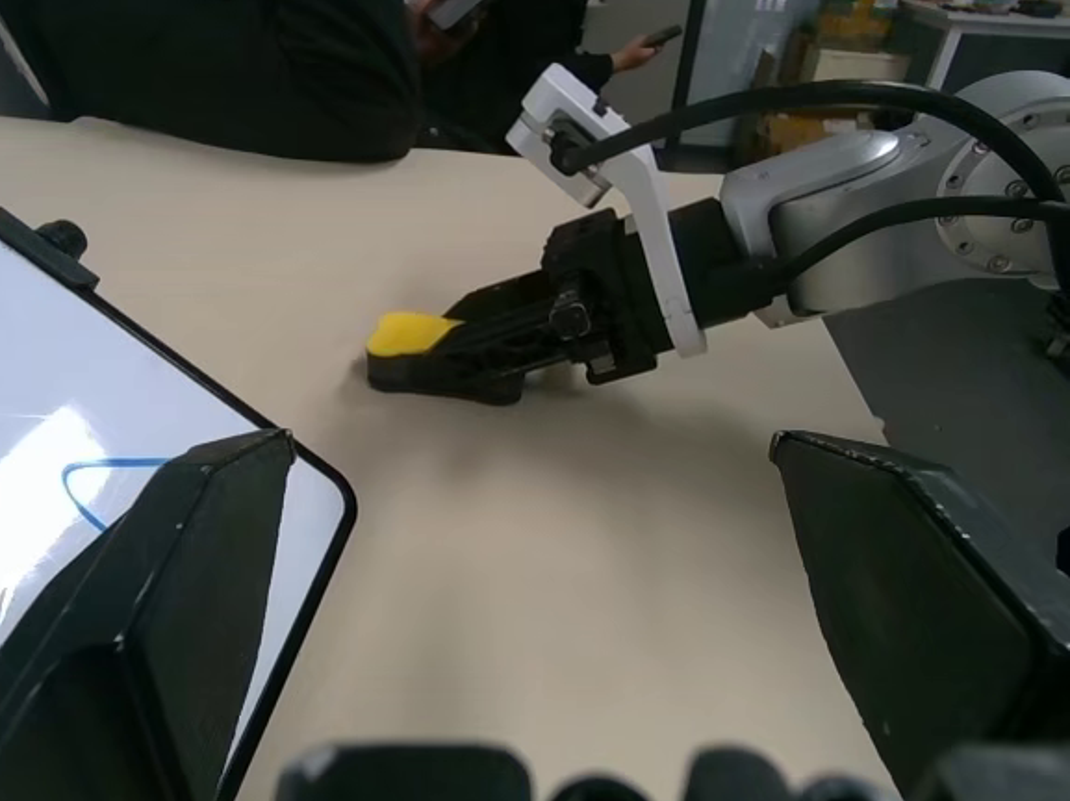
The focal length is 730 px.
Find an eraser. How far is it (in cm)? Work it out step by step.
Pixel: (412, 334)
Edges: (442, 395), (451, 319)
Span in the image = √((451 − 442)² + (395 − 319)²) = 77 px
True span ≈ 3.5 cm
Depth = focal length × true span / span in the image = 730 × 3.5 / 77 = 33.2 cm
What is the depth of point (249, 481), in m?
0.085
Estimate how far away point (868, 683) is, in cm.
7.8
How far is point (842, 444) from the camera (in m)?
0.090
